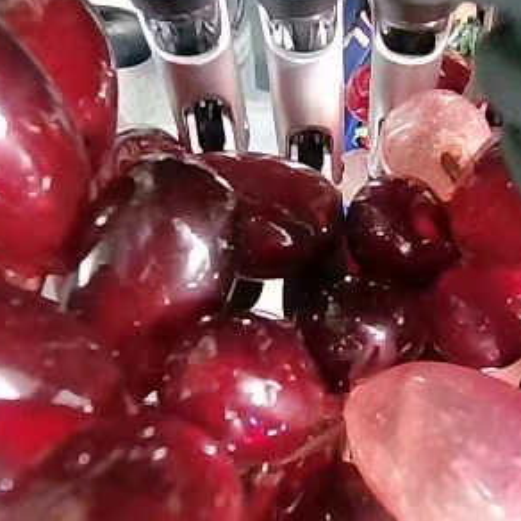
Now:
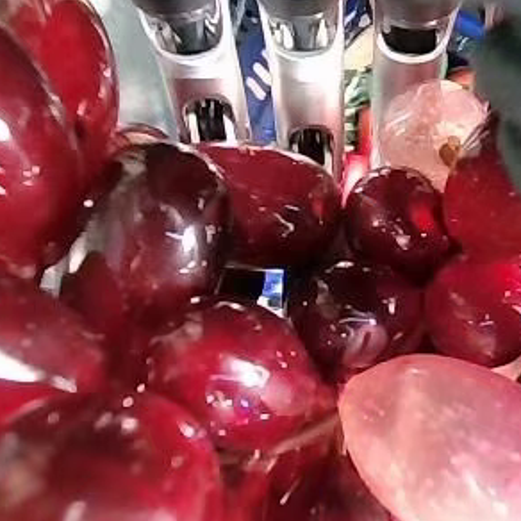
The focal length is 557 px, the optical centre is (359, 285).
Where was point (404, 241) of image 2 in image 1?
moved
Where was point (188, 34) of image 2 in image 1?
on the gripper
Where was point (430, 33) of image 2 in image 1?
on the gripper
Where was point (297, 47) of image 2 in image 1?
on the gripper
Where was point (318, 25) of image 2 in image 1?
on the gripper
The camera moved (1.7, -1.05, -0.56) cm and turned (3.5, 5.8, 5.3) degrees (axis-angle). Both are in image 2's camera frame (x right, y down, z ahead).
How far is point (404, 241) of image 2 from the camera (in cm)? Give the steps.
Same point in image 1: it moved, so can't triangulate
Estimated depth ≈ 9.7 cm
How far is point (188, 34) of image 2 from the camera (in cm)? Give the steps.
Same point in image 1: it moves with the camera, so can't triangulate
Estimated depth ≈ 12.2 cm
